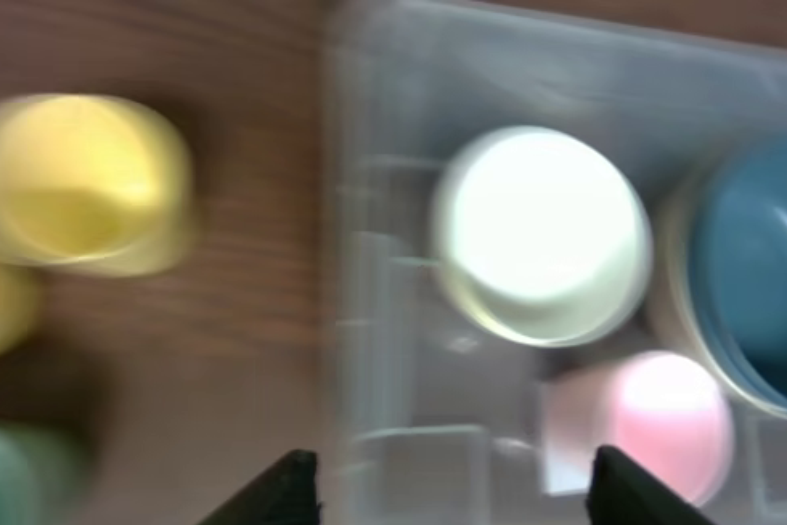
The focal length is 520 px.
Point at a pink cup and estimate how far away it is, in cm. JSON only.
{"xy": [643, 403], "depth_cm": 26.5}
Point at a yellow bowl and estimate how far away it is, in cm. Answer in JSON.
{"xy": [65, 166], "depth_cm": 24.8}
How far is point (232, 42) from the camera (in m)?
0.333
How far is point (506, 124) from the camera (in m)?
0.309
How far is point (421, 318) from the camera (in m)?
0.332
